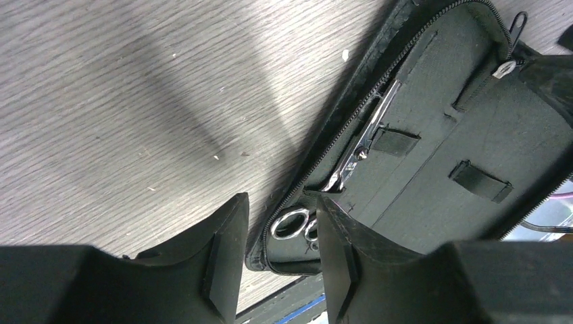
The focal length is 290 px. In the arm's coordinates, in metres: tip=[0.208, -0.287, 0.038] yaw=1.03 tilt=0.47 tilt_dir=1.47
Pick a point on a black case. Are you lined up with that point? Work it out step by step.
Black case: at (464, 165)
Where the gripper would land: (263, 171)
Offset right in the picture ≈ 0.171 m
Offset up in the picture ≈ -0.044 m, ignoring height (the point only appears above the landing spot because of the viewpoint)
Picture right, in the arm's axes = (cos(yaw), sin(yaw)) = (cos(1.03), sin(1.03)) = (0.515, 0.857)
Picture up, in the arm's axes = (-sin(yaw), cos(yaw)) = (-0.857, 0.515)
Move = offset right × picture right + offset up × picture up = 0.171 × (0.515, 0.857) + (-0.044) × (-0.857, 0.515) = (0.126, 0.124) m
New position = tip + move = (0.208, -0.287) + (0.126, 0.124) = (0.334, -0.163) m
Distance to move = √(0.126² + 0.124²) = 0.177 m
Lined up (within 0.02 m)? 0.177 ≥ 0.02, so no
